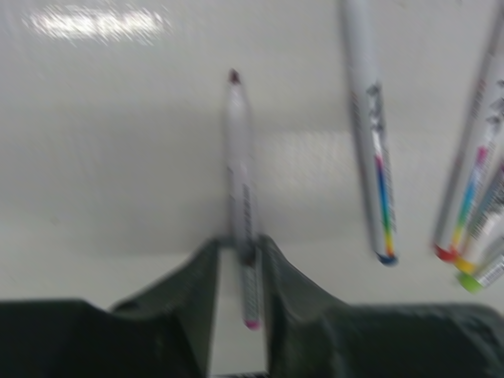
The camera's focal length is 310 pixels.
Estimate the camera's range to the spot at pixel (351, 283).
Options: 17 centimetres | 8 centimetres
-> 17 centimetres
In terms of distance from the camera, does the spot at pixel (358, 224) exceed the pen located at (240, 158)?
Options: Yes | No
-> Yes
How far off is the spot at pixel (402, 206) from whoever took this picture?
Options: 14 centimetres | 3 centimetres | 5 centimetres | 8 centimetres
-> 14 centimetres
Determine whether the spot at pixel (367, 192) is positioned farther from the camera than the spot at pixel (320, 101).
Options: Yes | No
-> Yes
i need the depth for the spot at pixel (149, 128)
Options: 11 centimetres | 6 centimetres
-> 11 centimetres
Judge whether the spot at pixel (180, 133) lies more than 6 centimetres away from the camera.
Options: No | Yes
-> Yes
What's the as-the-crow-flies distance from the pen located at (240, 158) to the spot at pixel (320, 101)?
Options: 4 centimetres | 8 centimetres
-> 4 centimetres
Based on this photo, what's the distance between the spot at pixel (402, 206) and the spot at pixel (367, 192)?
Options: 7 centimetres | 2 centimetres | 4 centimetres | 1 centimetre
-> 2 centimetres
